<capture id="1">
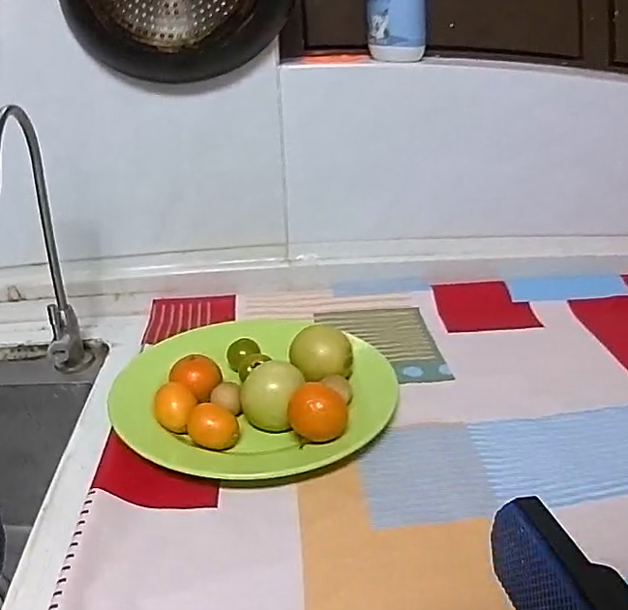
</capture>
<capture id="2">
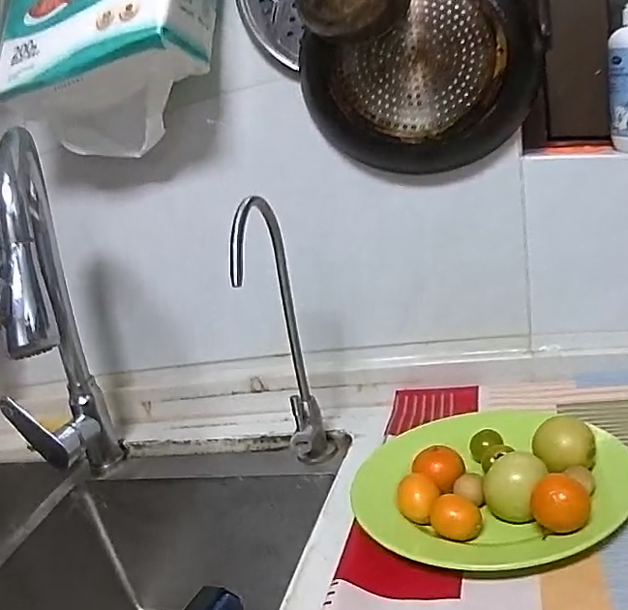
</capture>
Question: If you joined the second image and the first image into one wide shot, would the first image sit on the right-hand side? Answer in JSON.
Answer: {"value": "yes"}

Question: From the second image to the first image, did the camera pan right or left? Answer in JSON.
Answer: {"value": "right"}

